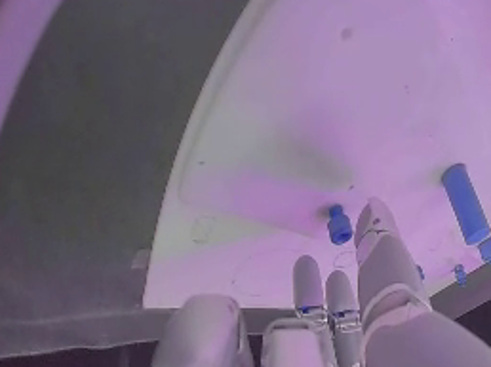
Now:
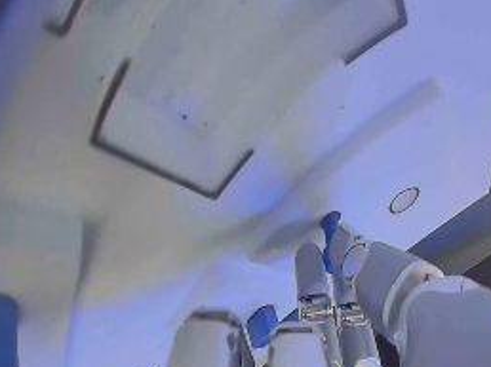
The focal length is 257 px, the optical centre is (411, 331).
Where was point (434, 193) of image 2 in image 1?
out of view
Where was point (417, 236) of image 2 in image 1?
out of view
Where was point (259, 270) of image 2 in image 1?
out of view
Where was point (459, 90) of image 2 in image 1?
out of view
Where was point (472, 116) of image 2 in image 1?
out of view
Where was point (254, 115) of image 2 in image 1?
out of view
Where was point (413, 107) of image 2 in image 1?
out of view
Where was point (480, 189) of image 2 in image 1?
out of view
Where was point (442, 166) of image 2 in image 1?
out of view
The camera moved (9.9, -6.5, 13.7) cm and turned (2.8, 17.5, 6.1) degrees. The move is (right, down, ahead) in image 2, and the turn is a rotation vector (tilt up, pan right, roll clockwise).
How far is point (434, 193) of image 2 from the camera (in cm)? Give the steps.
Match in image 1: out of view, so can't triangulate
Depth ≈ 18.3 cm
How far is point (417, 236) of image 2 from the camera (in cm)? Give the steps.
Match in image 1: out of view, so can't triangulate
Depth ≈ 24.3 cm
